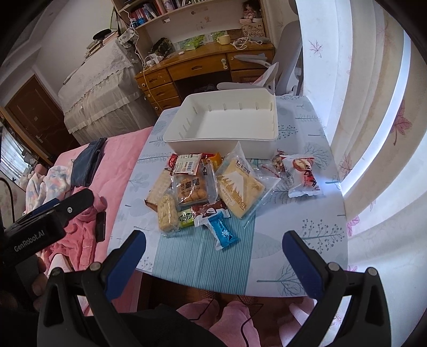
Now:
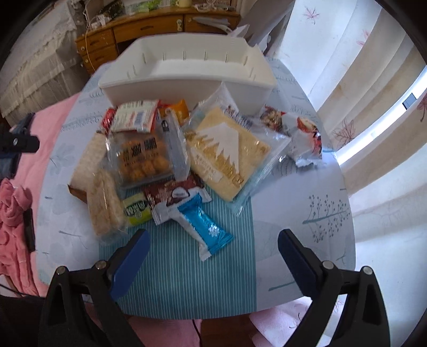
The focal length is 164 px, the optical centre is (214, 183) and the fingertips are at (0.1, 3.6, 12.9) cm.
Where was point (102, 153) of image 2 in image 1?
[168, 183]
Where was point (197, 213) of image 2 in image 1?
[217, 223]
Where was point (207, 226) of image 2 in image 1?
[222, 230]
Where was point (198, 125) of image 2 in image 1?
[225, 170]
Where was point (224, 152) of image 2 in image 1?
[236, 188]
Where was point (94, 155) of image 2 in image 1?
[163, 184]
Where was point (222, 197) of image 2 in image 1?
[235, 215]
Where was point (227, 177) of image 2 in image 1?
[238, 203]
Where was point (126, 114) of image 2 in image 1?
[182, 162]
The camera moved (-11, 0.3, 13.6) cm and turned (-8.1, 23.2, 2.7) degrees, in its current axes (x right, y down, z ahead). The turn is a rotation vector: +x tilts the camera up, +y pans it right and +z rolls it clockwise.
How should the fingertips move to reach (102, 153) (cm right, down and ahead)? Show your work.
Match in image 1: (168, 183)
Lens distortion: too large to triangulate
Depth ~ 22.8 cm
Right of the camera ~ -19.2 cm
Down from the camera ~ -5.2 cm
Offset = (right, down, depth) - fingertips = (-19.2, -5.2, 22.8) - (0.1, 3.6, 12.9) = (-19.3, -8.8, 9.9) cm
Between the fingers? no
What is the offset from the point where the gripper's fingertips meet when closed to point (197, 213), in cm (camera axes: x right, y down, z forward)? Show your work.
Match in image 1: (217, 223)
Lens distortion: small
Corrected for the turn = (217, 223) rotated by (8.1, -23.2, -2.7) degrees = (149, 202)
Disparity in x = 149 - 197 = -48 px
Pixels from centre = 149 - 214 = -65 px
Depth = (focal length * move right - pixels from centre * move ahead) / disparity = (164 * (-11) - (-65) * 13.6) / (-48) = (-1804 - (-884)) / (-48) = -920 / (-48) = 19.2 cm
Right of the camera = (x - centre x) * depth / focal length = (197 - 214) * 19.2 / 164 = -2.0 cm
Down from the camera = (y - centre y) * depth / focal length = (213 - 183) * 19.2 / 164 = 3.5 cm
Offset = (right, down, depth) - fingertips = (-2.0, 3.5, 19.2) - (0.1, 3.6, 12.9) = (-2.1, -0.1, 6.3) cm
Between the fingers? no
